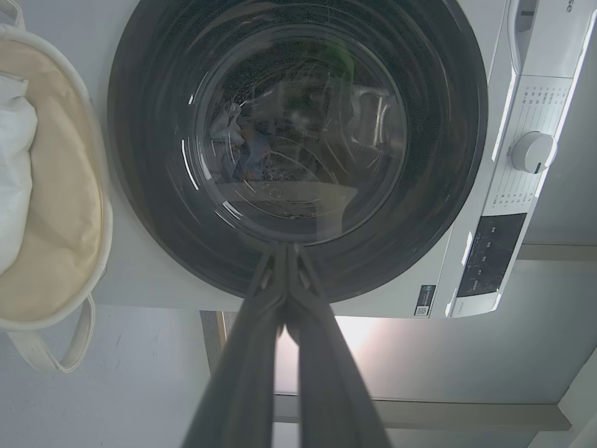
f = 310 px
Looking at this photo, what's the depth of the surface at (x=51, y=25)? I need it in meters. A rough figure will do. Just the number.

0.36

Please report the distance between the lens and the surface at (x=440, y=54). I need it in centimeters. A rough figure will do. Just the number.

36

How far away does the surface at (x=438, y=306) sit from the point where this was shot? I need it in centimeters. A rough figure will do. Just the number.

53

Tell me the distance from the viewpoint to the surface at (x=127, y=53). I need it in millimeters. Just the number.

340

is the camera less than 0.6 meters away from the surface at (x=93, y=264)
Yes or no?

yes

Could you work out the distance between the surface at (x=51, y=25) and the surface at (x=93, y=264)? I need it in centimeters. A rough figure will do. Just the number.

31

